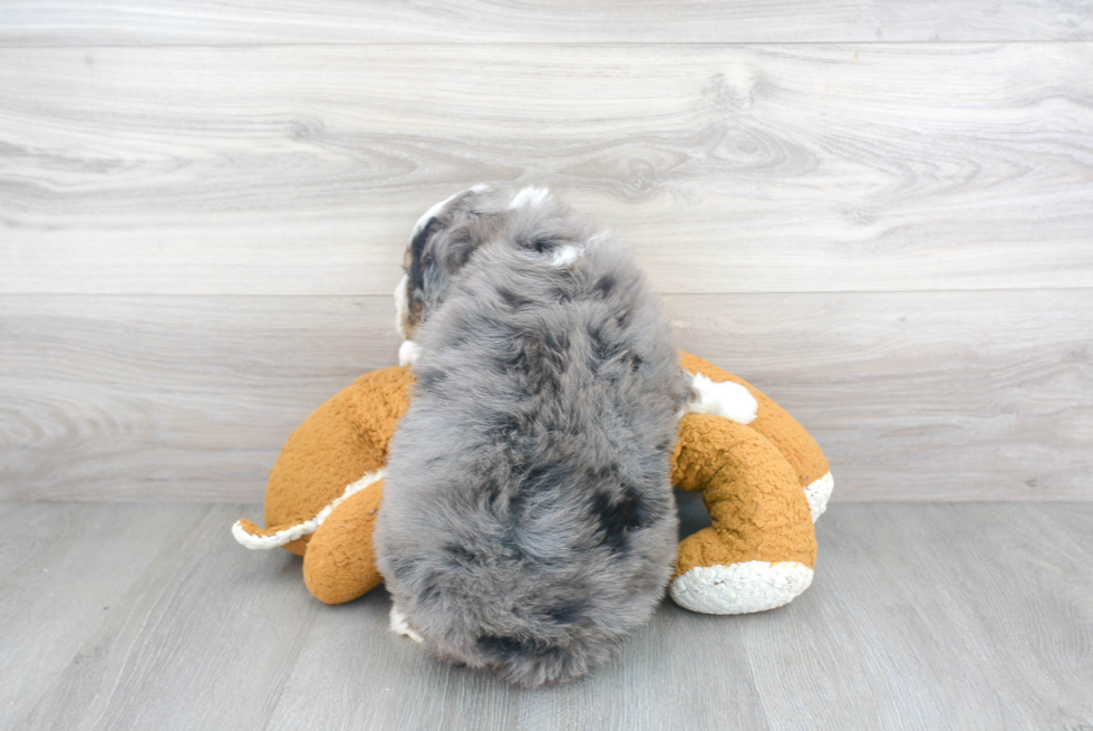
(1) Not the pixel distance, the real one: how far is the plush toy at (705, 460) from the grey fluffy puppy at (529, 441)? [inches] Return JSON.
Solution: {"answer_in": 6.6}
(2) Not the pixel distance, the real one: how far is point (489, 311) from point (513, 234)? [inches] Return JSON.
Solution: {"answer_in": 2.2}
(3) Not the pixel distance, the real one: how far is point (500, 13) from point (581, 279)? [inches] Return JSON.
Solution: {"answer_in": 10.8}
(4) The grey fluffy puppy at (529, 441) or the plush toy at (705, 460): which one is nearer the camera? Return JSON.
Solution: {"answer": "grey fluffy puppy"}
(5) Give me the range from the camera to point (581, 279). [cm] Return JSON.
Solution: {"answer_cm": 60.8}
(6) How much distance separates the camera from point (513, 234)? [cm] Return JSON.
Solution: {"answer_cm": 62.3}
